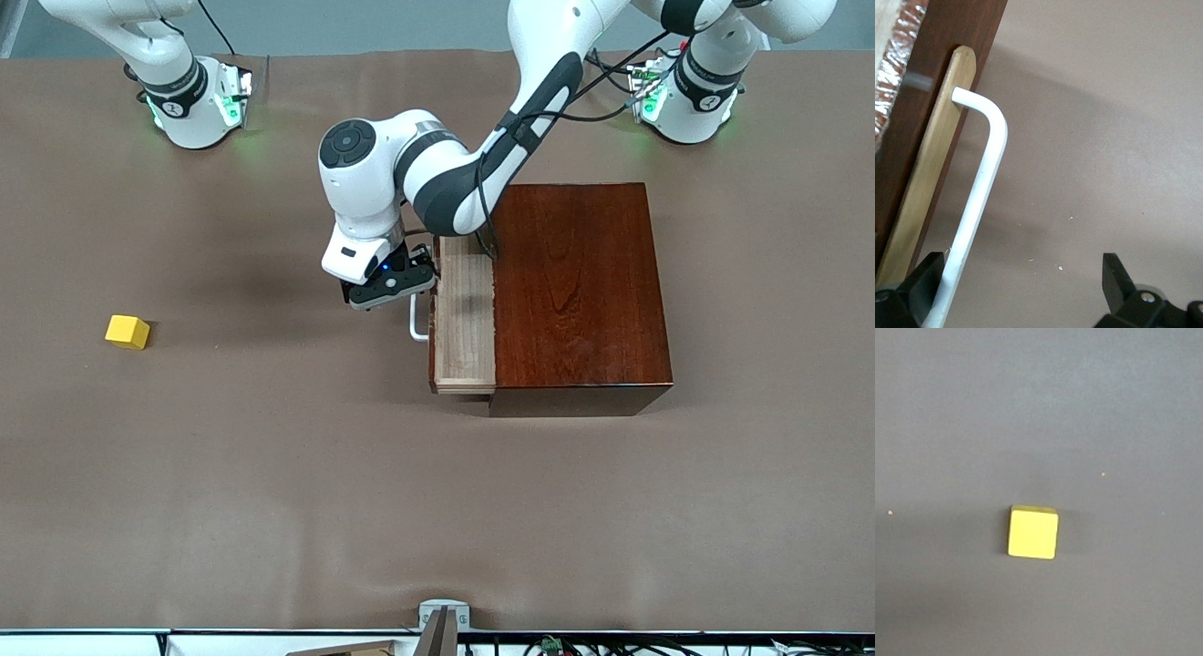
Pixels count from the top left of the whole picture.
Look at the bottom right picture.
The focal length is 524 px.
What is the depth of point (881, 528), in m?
0.611
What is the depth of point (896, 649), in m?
0.639
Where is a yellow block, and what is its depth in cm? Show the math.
Location: (1033, 533)
Opposite edges: (1031, 557), (1036, 506)
Size in pixels = √((1036 - 1031)² + (557 - 506)²) = 51 px
Actual size ≈ 5.5 cm
Distance from the camera = focal length × actual size / size in pixels = 524 × 5.5 / 51 = 56.5 cm
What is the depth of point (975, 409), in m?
0.581
